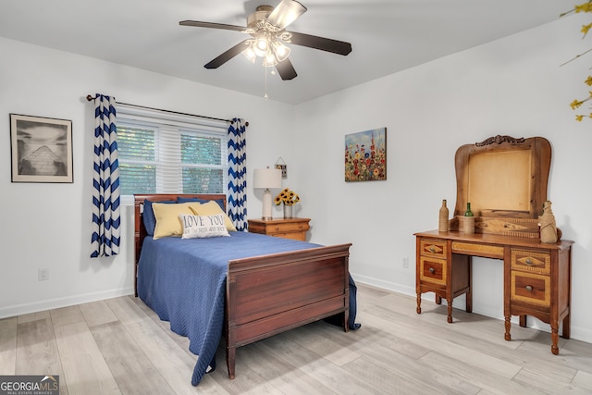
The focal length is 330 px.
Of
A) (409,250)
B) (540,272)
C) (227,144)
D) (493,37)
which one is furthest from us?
(227,144)

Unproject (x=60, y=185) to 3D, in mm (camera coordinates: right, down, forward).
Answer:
(-2355, -120, 3318)

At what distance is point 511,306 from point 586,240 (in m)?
0.81

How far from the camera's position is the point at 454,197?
3354 millimetres

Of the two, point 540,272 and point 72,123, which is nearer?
point 540,272

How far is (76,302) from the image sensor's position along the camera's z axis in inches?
133

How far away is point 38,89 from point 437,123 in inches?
157

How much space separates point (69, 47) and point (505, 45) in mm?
4110

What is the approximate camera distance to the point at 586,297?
2.60 m

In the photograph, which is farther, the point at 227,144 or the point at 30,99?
the point at 227,144

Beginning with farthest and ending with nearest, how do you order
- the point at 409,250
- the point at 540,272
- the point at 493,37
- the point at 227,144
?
the point at 227,144 > the point at 409,250 > the point at 493,37 > the point at 540,272

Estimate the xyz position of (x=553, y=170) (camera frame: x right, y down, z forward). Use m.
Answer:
(2.14, -0.22, 2.75)

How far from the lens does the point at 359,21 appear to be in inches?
107

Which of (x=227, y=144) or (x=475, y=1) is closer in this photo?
(x=475, y=1)

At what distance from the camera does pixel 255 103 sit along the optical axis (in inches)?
190

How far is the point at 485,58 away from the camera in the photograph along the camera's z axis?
10.2 ft

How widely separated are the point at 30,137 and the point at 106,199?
0.86 m

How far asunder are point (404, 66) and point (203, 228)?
2.77 m

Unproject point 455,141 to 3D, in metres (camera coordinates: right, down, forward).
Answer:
(1.61, -0.56, 3.35)

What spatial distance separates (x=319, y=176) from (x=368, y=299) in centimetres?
196

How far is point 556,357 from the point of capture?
2.34 meters

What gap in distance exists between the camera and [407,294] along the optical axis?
12.3ft

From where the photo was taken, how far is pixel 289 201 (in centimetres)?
487
